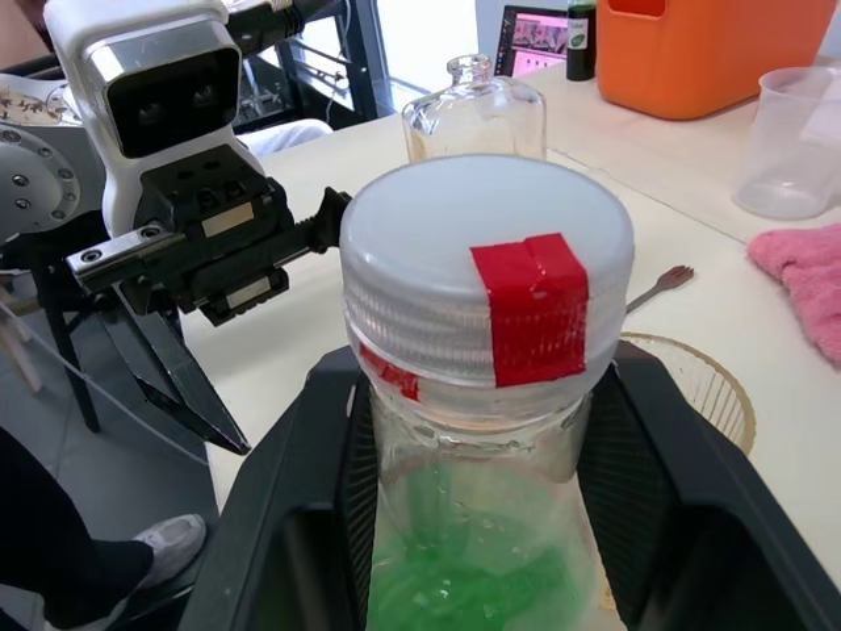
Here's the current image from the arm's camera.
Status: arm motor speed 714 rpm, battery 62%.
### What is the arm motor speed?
714 rpm

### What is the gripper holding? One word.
Bottle

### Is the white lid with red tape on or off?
On, closed

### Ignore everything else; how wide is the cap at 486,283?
Looks like 34 millimeters.

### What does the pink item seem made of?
Soft fabric

